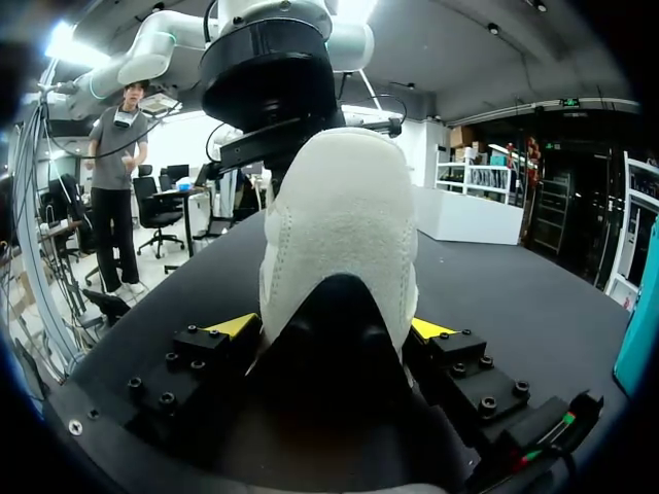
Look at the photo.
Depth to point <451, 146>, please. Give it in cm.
Somewhere near 415.1 cm.

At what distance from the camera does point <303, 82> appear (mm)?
Depth: 82 mm.

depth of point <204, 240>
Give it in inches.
Somewhere near 66.3 in.

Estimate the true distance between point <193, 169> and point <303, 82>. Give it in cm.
That's roughly 549.3 cm.

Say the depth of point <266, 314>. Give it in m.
Its depth is about 0.084 m.

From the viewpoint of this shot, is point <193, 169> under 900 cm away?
Yes.

